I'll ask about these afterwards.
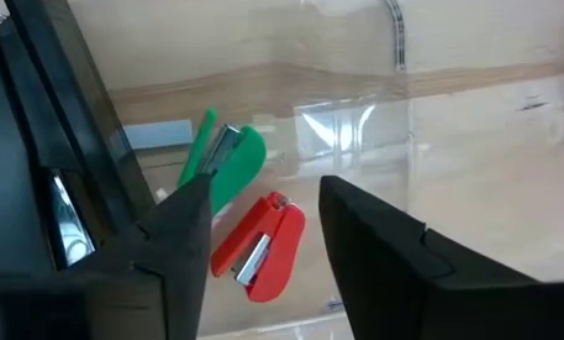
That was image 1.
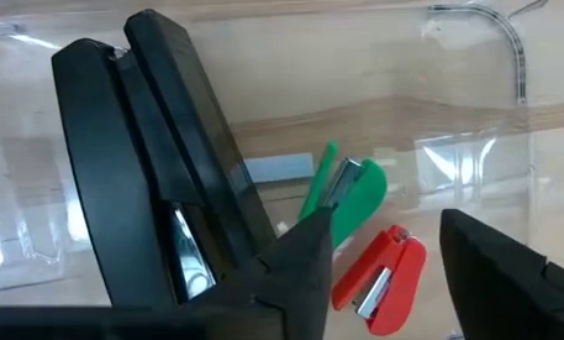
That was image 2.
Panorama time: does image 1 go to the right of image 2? yes
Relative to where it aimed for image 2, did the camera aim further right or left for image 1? right
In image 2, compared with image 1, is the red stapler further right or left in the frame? right
